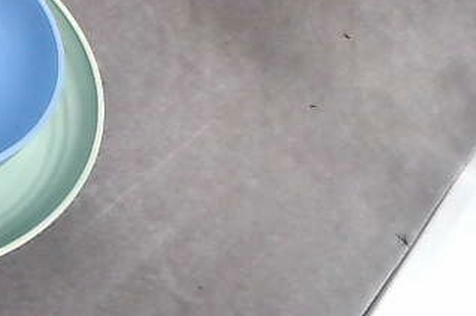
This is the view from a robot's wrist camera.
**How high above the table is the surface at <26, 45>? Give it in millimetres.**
58

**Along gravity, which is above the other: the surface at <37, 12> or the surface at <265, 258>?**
surface at <37, 12>

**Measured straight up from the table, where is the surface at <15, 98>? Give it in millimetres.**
47

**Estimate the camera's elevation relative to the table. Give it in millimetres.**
312

